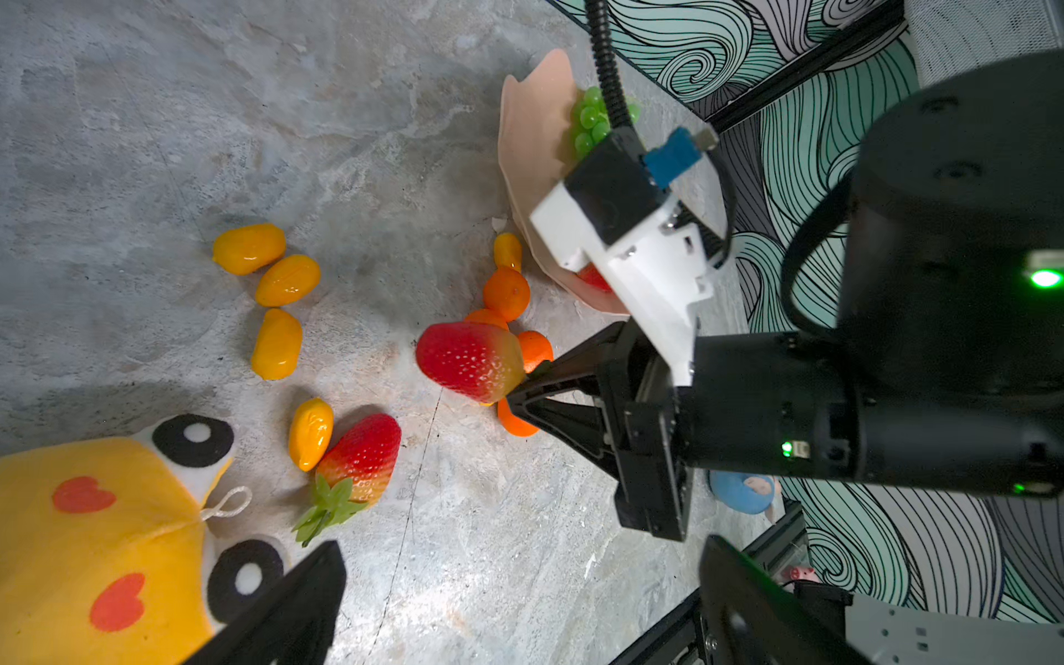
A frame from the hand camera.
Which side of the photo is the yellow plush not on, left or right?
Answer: Right.
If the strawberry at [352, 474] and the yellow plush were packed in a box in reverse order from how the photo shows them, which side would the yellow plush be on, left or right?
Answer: Right.
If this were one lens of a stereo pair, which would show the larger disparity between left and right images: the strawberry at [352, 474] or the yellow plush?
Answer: The yellow plush.
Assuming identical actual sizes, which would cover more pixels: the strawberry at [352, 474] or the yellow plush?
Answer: The yellow plush.
